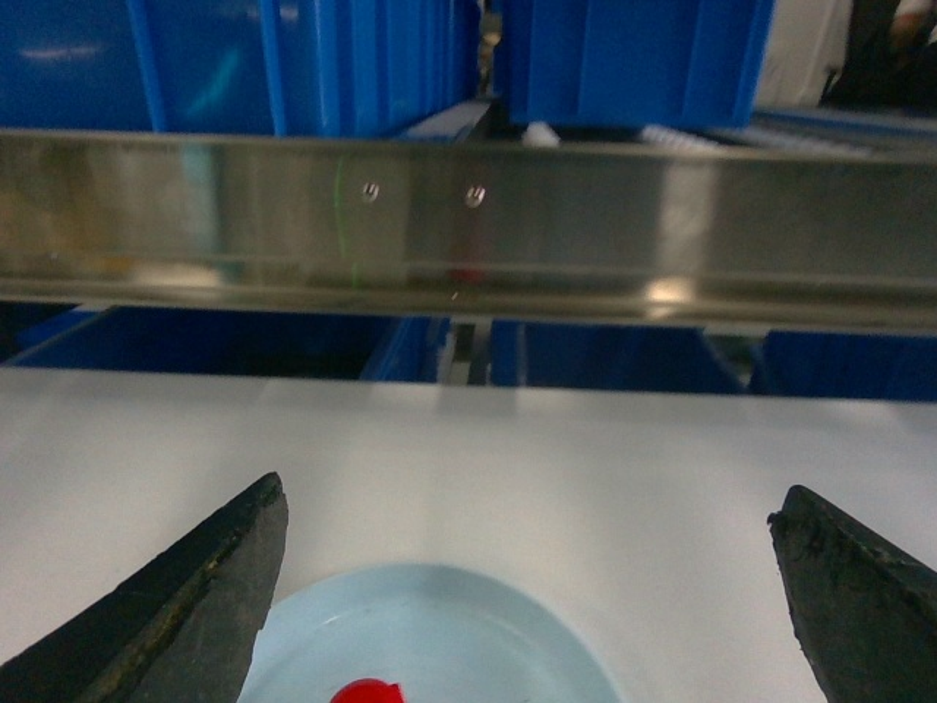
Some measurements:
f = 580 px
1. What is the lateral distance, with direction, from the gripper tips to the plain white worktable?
Right: 0.072 metres
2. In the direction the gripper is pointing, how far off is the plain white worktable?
0.177 metres
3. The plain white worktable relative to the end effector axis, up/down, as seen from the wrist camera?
Down: 0.172 metres
